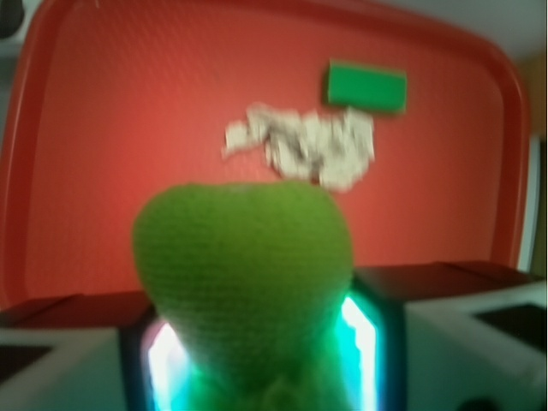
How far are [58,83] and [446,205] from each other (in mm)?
317

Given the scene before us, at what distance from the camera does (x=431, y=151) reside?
22.4cm

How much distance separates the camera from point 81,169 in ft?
0.652

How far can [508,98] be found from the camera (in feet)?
0.745

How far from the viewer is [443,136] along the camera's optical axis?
0.224 metres

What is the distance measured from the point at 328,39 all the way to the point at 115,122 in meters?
0.172

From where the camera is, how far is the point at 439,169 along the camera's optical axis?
0.738ft

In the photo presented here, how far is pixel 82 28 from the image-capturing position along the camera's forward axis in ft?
0.638

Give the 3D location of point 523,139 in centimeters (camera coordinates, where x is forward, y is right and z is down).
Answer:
(22.0, 22.6, -6.1)

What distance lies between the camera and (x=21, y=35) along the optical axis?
0.633ft

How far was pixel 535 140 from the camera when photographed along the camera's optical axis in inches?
9.43

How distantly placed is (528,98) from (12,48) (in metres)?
0.432

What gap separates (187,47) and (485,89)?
25.2cm

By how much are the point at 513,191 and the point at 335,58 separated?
18.8 cm

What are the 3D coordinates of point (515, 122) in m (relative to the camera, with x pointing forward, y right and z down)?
(0.224, 0.222, -0.076)

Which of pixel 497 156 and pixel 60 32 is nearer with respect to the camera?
pixel 60 32

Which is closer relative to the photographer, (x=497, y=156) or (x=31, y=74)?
(x=31, y=74)

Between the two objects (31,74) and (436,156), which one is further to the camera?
(436,156)

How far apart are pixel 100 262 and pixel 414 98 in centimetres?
27.4

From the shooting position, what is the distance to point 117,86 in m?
0.199

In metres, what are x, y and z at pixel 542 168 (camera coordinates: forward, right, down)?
(0.241, 0.270, -0.040)
